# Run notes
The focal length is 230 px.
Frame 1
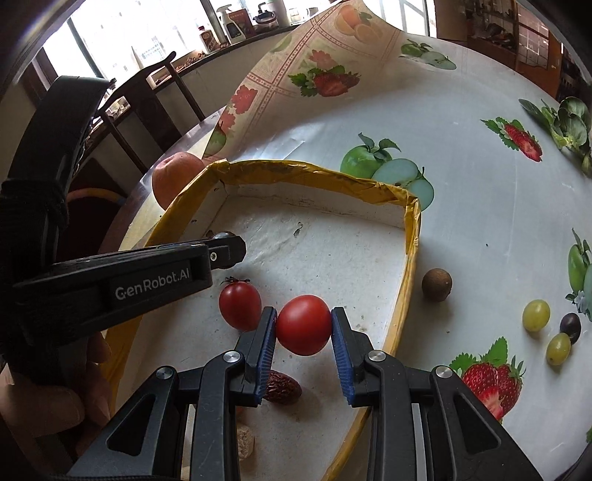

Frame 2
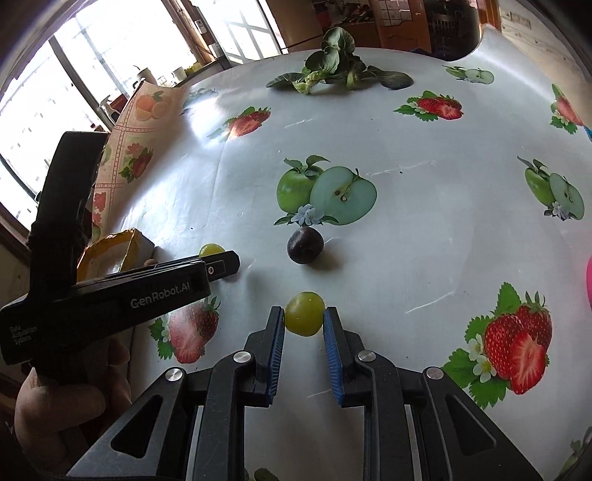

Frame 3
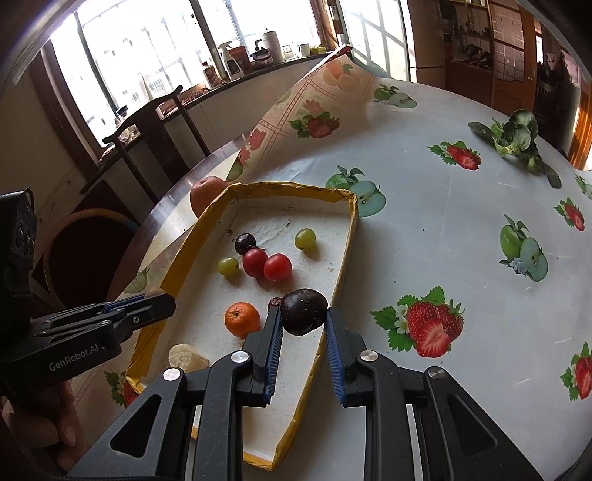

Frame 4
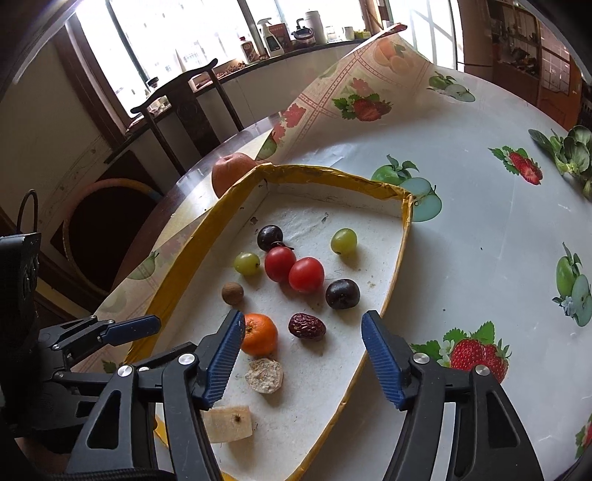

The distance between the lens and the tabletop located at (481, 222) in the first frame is 14.2cm.
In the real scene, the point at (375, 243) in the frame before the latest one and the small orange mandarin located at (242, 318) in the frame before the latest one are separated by 16.4cm, point to point.
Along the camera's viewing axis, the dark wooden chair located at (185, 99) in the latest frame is 75.5cm out.
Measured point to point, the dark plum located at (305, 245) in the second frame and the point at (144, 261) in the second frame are 20.5cm apart.
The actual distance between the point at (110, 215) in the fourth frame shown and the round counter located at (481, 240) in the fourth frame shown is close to 141.6cm.
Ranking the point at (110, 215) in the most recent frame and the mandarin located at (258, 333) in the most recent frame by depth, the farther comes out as the point at (110, 215) in the most recent frame.
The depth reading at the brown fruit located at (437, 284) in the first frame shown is 12.1cm.
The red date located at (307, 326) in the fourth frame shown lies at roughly 16.7cm from the camera.
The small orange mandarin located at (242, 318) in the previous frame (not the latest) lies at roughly 20.1cm from the camera.
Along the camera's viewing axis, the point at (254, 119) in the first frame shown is 25.6cm out.
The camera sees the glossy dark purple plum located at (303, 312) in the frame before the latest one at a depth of 11.1cm.
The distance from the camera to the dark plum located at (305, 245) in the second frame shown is 15.8cm.
